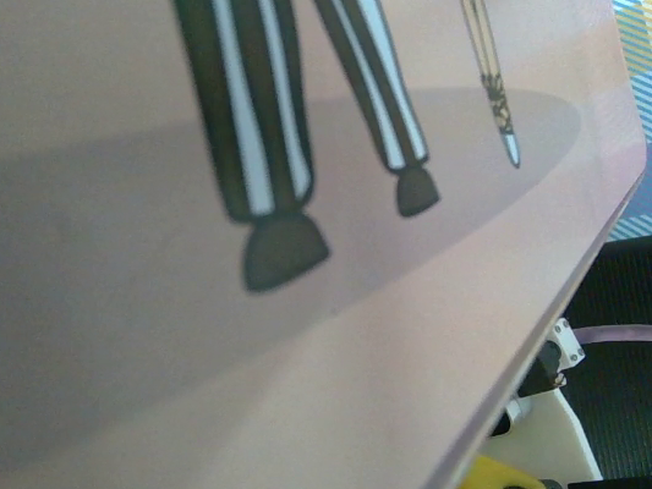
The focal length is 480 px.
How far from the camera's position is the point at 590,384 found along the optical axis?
0.456 m

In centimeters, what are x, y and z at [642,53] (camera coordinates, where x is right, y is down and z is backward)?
(40.0, -24.2, -59.6)

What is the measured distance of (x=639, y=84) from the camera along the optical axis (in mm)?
599

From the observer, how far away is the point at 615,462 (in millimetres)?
445

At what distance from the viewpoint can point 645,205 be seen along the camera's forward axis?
0.597 meters

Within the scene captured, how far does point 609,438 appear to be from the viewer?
0.447 meters

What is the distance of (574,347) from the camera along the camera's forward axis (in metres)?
0.208

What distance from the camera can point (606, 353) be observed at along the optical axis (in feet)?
1.466

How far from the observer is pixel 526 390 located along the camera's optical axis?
0.194 metres

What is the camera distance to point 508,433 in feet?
0.654
